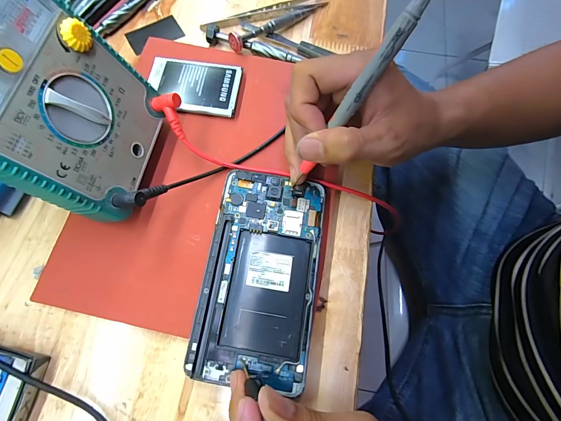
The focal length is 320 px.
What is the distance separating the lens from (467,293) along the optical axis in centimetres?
41.1

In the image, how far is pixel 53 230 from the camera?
234 millimetres

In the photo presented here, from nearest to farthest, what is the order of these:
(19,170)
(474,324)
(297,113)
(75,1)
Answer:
1. (19,170)
2. (297,113)
3. (75,1)
4. (474,324)

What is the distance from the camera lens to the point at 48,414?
195 millimetres

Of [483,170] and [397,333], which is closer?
[483,170]

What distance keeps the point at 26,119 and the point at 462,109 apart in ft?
0.944

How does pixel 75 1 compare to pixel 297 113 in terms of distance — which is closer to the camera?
pixel 297 113

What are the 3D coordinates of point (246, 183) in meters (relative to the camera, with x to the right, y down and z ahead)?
(-0.027, -0.021, 0.245)

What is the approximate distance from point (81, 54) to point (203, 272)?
0.517 feet

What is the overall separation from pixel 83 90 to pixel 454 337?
1.487 ft

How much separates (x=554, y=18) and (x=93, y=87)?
48.55 inches

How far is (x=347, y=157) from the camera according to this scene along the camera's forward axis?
0.196 metres

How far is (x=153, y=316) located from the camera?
0.697 ft

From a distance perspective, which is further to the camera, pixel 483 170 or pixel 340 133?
pixel 483 170

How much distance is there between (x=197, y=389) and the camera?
0.682 feet

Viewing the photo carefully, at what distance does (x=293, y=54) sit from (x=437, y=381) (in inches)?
15.40

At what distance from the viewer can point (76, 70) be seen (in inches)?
7.22

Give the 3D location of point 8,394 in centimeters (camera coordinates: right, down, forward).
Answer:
(-17.4, 11.8, 19.2)

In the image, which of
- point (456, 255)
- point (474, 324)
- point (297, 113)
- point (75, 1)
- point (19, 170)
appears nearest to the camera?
point (19, 170)

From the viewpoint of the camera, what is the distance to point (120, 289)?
0.707 ft

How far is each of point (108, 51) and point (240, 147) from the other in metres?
0.111

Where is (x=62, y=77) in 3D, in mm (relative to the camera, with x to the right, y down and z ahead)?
(-126, -77, 176)

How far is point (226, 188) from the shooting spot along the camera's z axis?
0.800 ft
